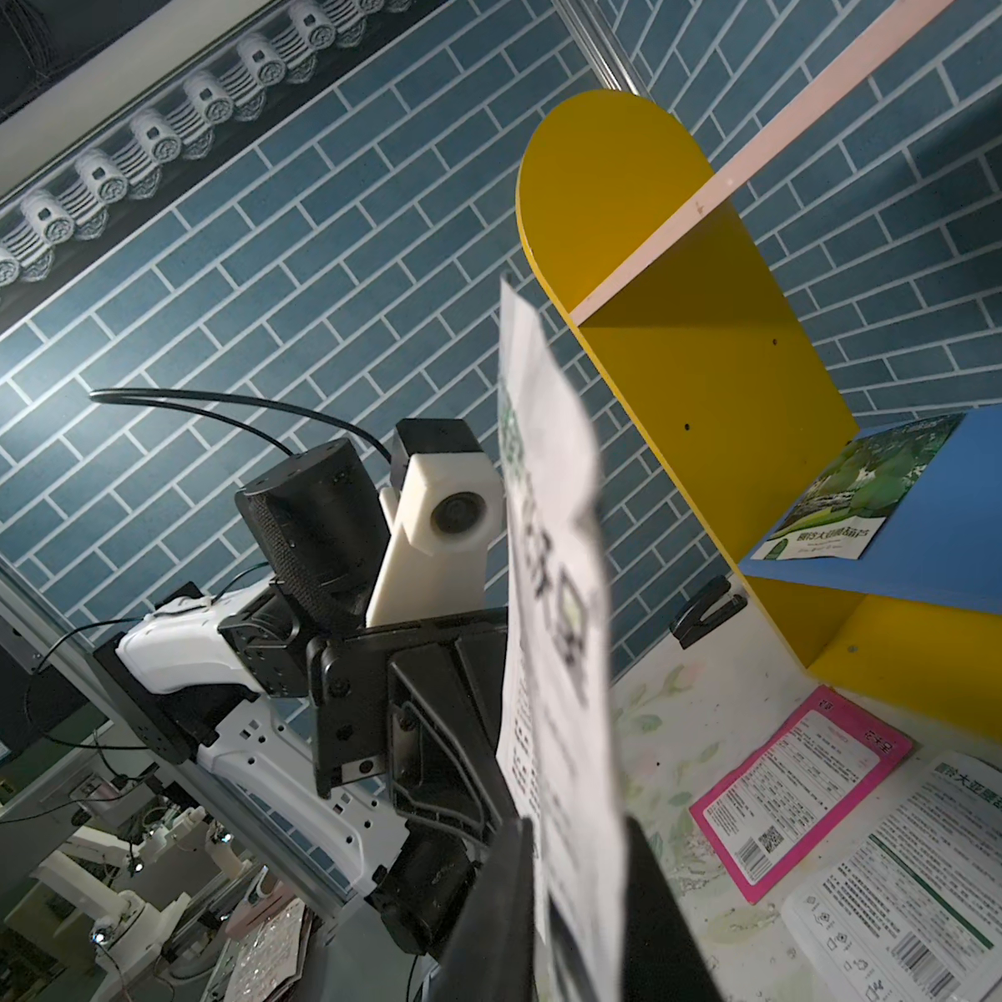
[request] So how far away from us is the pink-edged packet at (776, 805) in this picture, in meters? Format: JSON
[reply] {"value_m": 0.480}
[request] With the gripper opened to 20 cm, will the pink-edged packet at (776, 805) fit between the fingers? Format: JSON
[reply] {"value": true}
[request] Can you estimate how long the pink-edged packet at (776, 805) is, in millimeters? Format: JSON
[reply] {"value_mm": 174}
